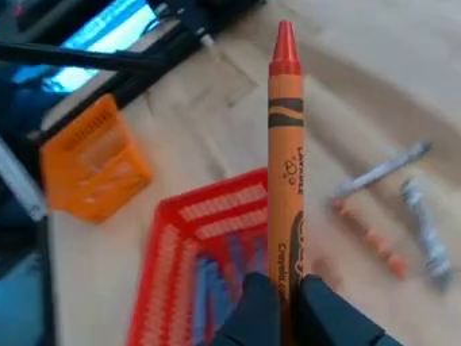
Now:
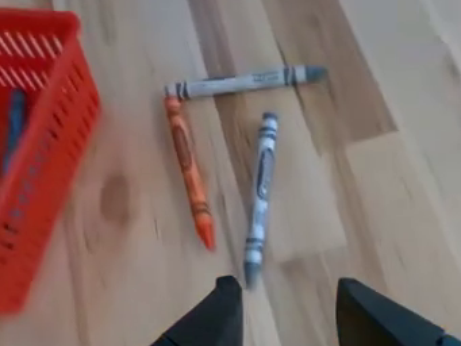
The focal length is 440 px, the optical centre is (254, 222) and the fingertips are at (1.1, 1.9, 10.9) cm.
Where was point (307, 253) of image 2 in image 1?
out of view
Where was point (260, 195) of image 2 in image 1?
[424, 233]
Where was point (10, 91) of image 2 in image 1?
[225, 235]
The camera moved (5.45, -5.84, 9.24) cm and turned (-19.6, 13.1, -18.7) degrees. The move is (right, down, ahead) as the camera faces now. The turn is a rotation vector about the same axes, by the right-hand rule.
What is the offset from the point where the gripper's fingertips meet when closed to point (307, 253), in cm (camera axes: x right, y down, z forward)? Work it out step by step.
Same point in image 1: out of view, so can't triangulate
Estimated depth ≈ 21.1 cm
Right of the camera = (x - centre x) · depth / focal length = (307 - 254) · 21.1 / 440 = 2.5 cm
Down from the camera = (y - centre y) · depth / focal length = (253 - 222) · 21.1 / 440 = 1.5 cm
Offset = (right, down, depth) - fingertips = (2.5, 1.5, 21.1) - (1.1, 1.9, 10.9) = (1.4, -0.4, 10.2) cm
Between the fingers? no
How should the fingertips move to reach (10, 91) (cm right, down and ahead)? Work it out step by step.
Same point in image 1: (225, 235)
Lens distortion: small
Corrected for the turn = (225, 235) rotated by (19.6, -13.1, 18.7) degrees = (140, 50)
Parallax in x = 140 - 10 = 130 px
Pixels from centre = 140 - 254 = -114 px
Depth = (focal length · move right - pixels from centre · move ahead) / parallax = (440 · 5.45 - (-114) · 9.24) / 130 = (2398 - (-1053.36)) / 130 = 3451.36 / 130 = 26.5 cm
Right of the camera ≈ -14.9 cm
Down from the camera ≈ -8.0 cm
Offset = (right, down, depth) - fingertips = (-14.9, -8.0, 26.5) - (1.1, 1.9, 10.9) = (-16.0, -9.9, 15.6) cm
Between the fingers? no
